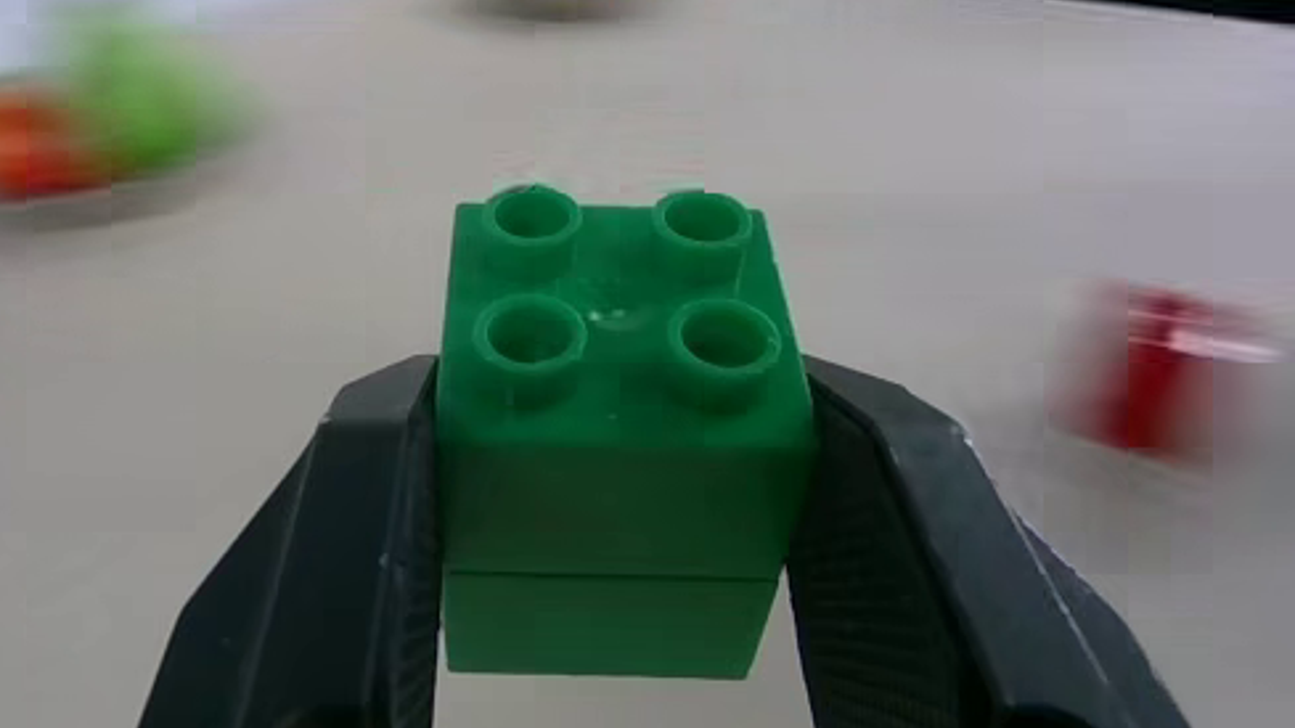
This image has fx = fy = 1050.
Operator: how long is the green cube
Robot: 4.8 centimetres
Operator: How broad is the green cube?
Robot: 3.1 centimetres
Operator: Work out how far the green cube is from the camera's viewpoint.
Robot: 8.4 centimetres
